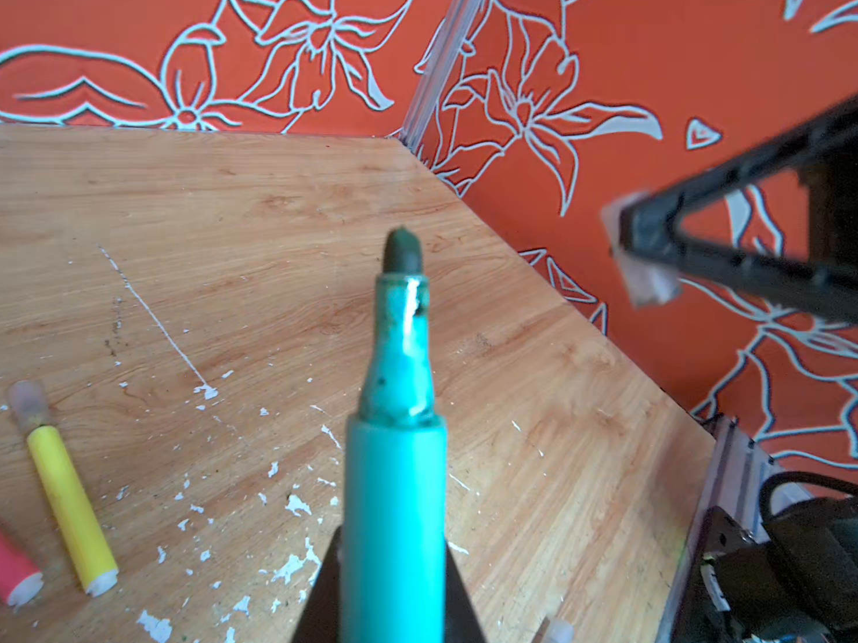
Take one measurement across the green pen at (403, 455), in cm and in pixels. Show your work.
Real span ~ 1.4 cm
Edges: (346, 455), (446, 456)
Apparent span = sqrt((446 - 346)**2 + (456 - 455)**2) = 100 px
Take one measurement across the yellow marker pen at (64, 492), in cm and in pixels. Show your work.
Real span ~ 13.5 cm
Edges: (18, 381), (106, 591)
Apparent span = sqrt((106 - 18)**2 + (591 - 381)**2) = 228 px
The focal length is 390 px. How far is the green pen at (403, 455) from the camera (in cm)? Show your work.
Depth = focal length * real span / apparent span = 390 * 1.4 / 100 = 5.5 cm
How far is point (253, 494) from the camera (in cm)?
27.1
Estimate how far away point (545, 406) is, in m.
0.444
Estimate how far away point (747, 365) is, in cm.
56.2
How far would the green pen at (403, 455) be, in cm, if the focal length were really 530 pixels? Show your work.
Depth = focal length * real span / apparent span = 530 * 1.4 / 100 = 7.4 cm
